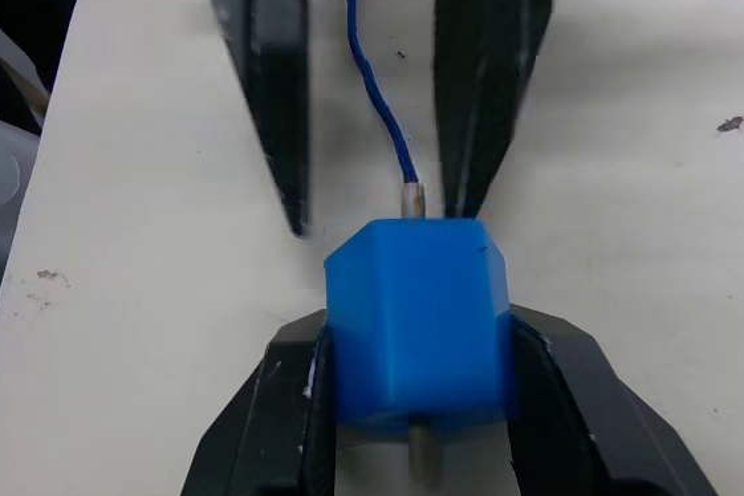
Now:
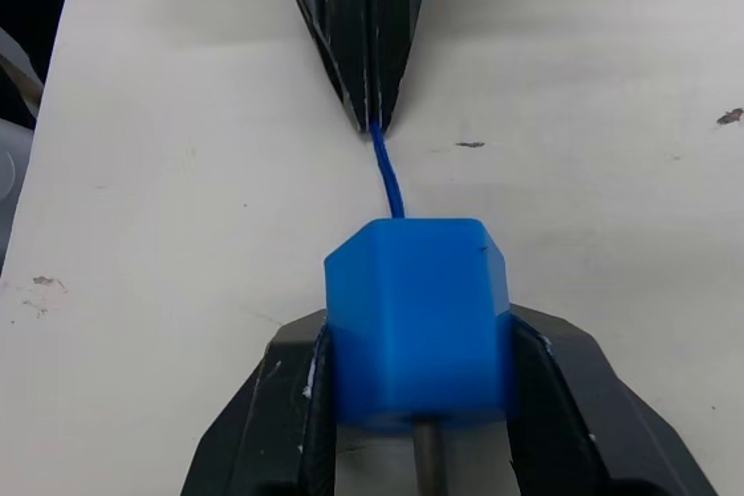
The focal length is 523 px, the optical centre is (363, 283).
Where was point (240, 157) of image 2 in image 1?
[245, 157]
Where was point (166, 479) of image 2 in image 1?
[165, 476]
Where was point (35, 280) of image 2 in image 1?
[39, 274]
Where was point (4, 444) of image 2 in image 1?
[3, 439]
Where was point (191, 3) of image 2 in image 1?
[199, 7]
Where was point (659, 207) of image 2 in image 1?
[661, 212]
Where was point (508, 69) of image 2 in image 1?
hidden
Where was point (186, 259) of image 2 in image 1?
[189, 257]
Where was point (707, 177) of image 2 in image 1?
[708, 183]
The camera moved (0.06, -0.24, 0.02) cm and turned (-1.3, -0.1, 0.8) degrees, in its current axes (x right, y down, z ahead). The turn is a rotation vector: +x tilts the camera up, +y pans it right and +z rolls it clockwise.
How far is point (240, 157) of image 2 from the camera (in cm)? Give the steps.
Same point in image 1: (245, 157)
Lens distortion: small
Corrected for the turn = (245, 157) rotated by (1.3, 0.1, -0.8) degrees = (243, 146)
Shift in y = 146 - 157 = -11 px
Pixels from centre = 146 - 283 = -137 px
Depth = (focal length * move down - pixels from centre * move ahead) / shift = (523 * (-0.24) - (-137) * 0.02) / (-11) = (-125.52 - (-2.74)) / (-11) = -122.78 / (-11) = 11.2 cm
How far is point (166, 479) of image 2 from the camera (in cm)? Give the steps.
Same point in image 1: (165, 476)
Lens distortion: small
Corrected for the turn = (165, 476) rotated by (1.3, 0.1, -0.8) degrees = (170, 465)
Shift in y = 465 - 479 = -14 px
Pixels from centre = 465 - 283 = 182 px
Depth = (focal length * move down - pixels from centre * move ahead) / shift = (523 * (-0.24) - 182 * 0.02) / (-14) = (-125.52 - 3.64) / (-14) = -129.16 / (-14) = 9.2 cm
